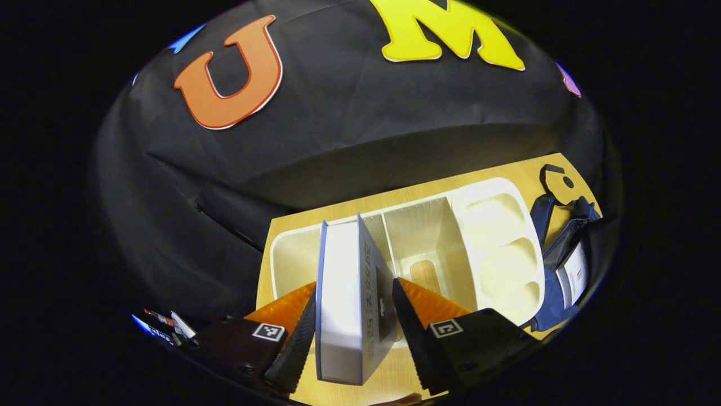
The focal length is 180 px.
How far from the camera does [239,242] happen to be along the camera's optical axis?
580mm

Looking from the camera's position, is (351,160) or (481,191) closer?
(481,191)

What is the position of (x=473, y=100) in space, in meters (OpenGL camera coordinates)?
(0.237, 0.247, -0.252)

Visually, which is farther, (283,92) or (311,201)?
(311,201)

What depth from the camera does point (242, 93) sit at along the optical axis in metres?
0.220

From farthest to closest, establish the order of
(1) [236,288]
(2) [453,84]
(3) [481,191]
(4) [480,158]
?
(1) [236,288] → (4) [480,158] → (2) [453,84] → (3) [481,191]

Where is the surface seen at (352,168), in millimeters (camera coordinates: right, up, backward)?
(-16, 95, -395)

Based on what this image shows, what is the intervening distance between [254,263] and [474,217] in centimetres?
80.8

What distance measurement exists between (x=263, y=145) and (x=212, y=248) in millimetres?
500

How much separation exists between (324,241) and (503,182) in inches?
9.57

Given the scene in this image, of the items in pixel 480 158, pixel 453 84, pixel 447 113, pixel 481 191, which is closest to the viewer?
pixel 481 191

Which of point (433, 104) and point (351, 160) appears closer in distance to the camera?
point (433, 104)

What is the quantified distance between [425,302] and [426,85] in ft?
1.184

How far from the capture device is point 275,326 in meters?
0.063

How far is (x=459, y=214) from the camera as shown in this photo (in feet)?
0.641

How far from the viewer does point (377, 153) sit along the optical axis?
1.201 ft

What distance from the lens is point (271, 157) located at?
1.149ft

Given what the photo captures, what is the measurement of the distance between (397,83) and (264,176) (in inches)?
14.91

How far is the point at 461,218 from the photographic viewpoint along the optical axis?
192mm

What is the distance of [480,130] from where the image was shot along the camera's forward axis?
31.6cm

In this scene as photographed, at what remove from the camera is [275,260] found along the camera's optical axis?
0.229 m

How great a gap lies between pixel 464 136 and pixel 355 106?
259 mm

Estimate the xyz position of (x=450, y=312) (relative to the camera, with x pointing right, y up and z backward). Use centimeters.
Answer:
(5.3, -7.1, -7.6)
